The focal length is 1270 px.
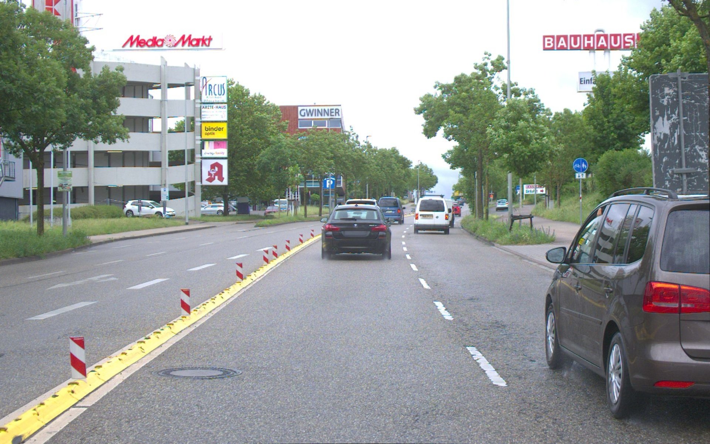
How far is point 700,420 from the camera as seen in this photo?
25.1 feet

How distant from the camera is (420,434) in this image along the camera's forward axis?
836 cm

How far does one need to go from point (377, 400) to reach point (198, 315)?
21.3 ft

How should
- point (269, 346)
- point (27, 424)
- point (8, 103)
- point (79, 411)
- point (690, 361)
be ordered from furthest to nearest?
point (8, 103) → point (269, 346) → point (79, 411) → point (27, 424) → point (690, 361)

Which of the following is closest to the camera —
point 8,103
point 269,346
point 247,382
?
point 247,382

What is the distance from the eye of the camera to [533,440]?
8296 millimetres

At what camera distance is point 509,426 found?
8.75 meters

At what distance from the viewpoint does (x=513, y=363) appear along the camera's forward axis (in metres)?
12.3

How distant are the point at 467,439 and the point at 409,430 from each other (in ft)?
1.86

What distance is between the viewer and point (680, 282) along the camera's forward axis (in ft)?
25.2

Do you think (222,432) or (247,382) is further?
(247,382)

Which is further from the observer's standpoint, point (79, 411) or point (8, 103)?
point (8, 103)

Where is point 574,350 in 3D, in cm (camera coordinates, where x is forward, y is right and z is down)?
(1078, 188, 113)

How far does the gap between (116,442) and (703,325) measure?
12.2ft

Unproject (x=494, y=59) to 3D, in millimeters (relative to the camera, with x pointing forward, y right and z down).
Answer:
(74882, 8417, -9309)

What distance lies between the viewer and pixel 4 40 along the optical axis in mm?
37607

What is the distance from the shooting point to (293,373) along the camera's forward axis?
11.5 meters

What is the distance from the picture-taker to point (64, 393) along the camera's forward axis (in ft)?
33.2

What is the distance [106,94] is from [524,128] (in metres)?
15.9

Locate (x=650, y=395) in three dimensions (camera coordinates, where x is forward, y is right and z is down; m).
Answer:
(8.04, 1.89, 1.12)

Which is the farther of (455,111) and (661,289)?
(455,111)

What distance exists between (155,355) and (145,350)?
5.0 inches

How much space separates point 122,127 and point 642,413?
41127 mm
